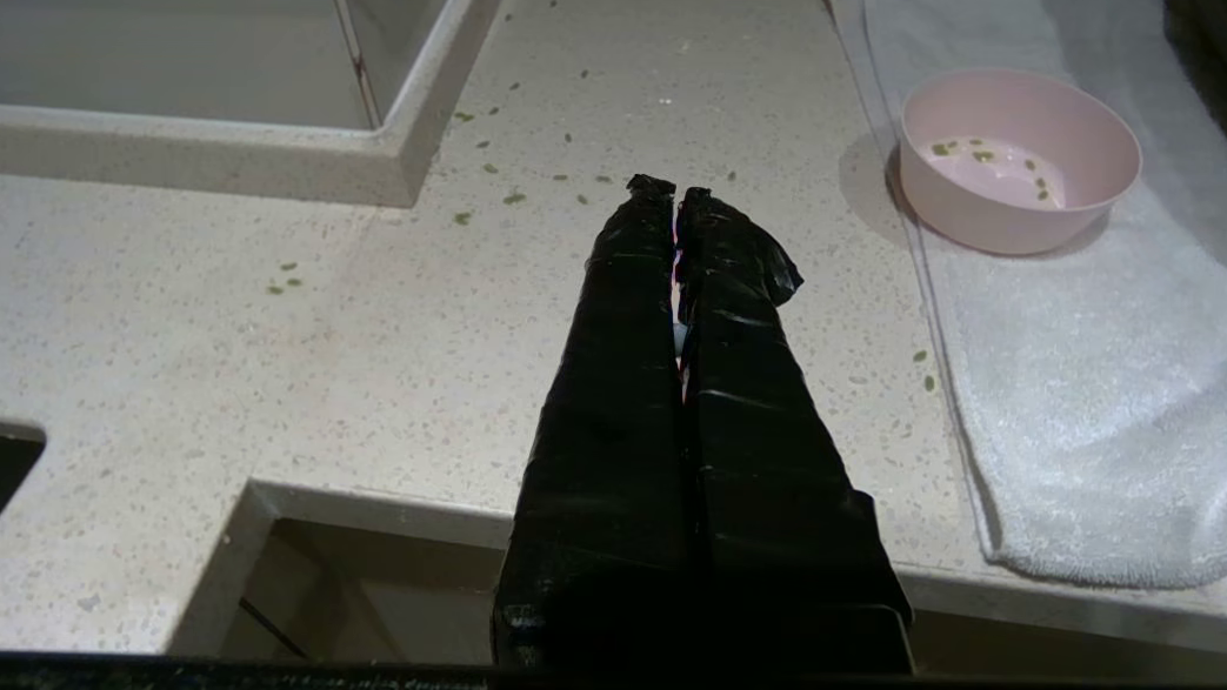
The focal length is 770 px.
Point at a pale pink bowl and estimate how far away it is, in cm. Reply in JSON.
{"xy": [1019, 153], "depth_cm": 46.0}
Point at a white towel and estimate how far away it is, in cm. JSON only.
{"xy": [1149, 397], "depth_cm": 35.1}
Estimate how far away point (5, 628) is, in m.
0.293
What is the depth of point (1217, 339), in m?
0.371
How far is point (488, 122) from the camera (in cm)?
50.2
